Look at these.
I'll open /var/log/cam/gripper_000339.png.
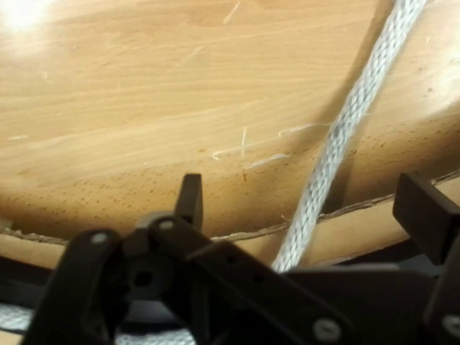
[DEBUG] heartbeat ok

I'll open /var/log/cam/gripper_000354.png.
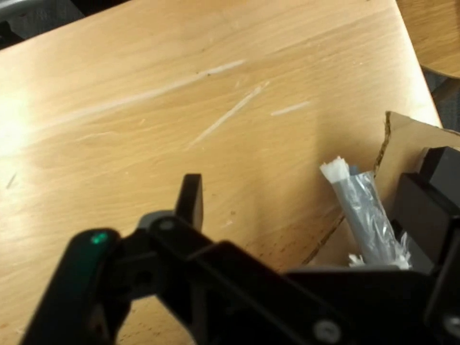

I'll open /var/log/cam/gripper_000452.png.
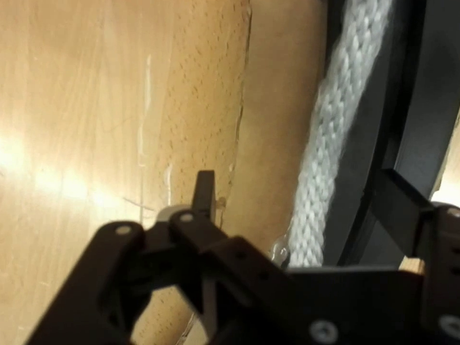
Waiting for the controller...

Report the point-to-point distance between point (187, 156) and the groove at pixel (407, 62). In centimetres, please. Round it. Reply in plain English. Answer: The actual distance between point (187, 156) and the groove at pixel (407, 62) is close to 15 centimetres.
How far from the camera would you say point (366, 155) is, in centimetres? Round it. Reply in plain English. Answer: Point (366, 155) sits 18 centimetres from the camera.
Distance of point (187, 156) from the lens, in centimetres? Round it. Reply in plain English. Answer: The depth of point (187, 156) is 25 centimetres.
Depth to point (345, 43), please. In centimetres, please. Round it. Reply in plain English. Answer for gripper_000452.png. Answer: The scene depth at point (345, 43) is 14 centimetres.
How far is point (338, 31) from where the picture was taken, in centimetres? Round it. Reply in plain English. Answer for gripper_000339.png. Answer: Point (338, 31) sits 26 centimetres from the camera.
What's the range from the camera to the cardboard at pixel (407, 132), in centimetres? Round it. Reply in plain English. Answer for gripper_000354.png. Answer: The camera sees the cardboard at pixel (407, 132) at a depth of 21 centimetres.
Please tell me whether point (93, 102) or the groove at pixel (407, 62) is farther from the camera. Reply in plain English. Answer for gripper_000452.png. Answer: Between point (93, 102) and the groove at pixel (407, 62), the greater distance from the camera belongs to point (93, 102).
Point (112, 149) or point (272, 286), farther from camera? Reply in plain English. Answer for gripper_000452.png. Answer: Of point (112, 149) and point (272, 286), the one with the larger depth is point (112, 149).
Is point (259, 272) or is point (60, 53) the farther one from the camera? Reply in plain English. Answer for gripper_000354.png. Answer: In terms of distance to the camera, between point (259, 272) and point (60, 53) the larger belongs to point (60, 53).
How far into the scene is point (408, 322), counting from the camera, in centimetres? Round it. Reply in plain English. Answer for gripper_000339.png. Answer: The camera sees point (408, 322) at a depth of 7 centimetres.
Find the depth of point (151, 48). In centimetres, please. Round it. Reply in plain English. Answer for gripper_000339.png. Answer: Along the camera's viewing axis, point (151, 48) is 27 centimetres out.
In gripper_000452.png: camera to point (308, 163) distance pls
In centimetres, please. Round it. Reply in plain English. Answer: The depth of point (308, 163) is 18 centimetres.
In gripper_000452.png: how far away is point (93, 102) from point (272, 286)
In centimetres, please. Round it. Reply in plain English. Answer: In the real scene, point (272, 286) and point (93, 102) are separated by 20 centimetres, point to point.
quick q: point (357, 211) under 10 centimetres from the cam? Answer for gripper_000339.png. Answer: no
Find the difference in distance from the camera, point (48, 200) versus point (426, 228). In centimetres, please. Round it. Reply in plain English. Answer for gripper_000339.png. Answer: The additional distance from the camera to point (48, 200), beyond point (426, 228), is 20 centimetres.
